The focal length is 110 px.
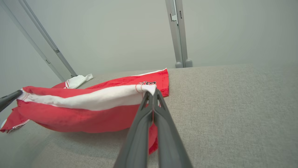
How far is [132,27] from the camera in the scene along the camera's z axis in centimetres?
62.5

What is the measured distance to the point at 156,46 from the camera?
0.651 meters

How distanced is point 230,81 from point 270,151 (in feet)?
0.492

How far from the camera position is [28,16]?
74.7 centimetres

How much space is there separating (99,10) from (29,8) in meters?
0.586

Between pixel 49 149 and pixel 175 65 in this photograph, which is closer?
pixel 49 149

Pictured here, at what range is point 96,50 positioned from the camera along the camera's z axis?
0.804m

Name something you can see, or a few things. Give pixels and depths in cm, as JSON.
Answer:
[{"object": "garment", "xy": [76, 112], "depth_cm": 14.7}]

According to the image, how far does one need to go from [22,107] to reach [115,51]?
61.4cm

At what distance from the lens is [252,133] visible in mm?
161

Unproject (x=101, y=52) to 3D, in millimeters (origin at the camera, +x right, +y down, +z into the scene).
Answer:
(-336, -213, 801)

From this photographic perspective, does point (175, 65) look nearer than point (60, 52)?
Yes

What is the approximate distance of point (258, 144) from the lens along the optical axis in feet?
0.486

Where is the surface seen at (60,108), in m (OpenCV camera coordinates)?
(-0.127, 0.036, 0.159)

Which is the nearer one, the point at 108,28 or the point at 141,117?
the point at 141,117

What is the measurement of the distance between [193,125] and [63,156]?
0.872ft

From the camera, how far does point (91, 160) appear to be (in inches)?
7.92

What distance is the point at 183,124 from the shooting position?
202 millimetres
